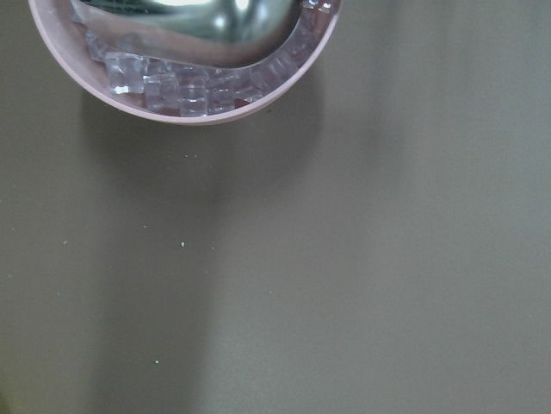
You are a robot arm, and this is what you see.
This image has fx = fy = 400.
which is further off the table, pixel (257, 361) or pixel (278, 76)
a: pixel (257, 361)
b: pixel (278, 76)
b
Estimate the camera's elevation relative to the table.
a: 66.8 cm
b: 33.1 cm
b
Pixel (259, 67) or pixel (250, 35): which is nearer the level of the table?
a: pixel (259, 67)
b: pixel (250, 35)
a
